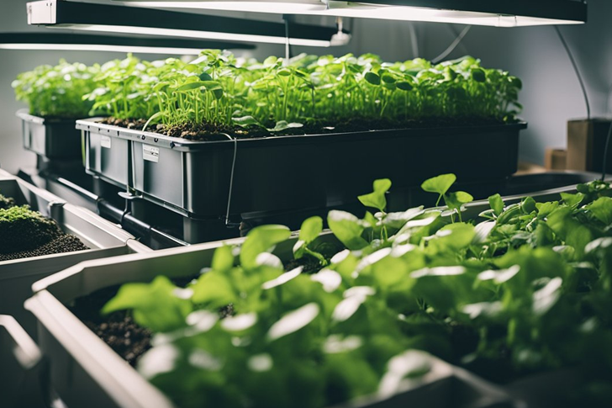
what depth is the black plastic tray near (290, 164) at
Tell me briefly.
Depth: 206 centimeters.

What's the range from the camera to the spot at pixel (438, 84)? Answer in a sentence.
It's roughly 250 centimeters from the lens.

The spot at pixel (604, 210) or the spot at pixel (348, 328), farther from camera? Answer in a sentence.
The spot at pixel (604, 210) is the more distant one.

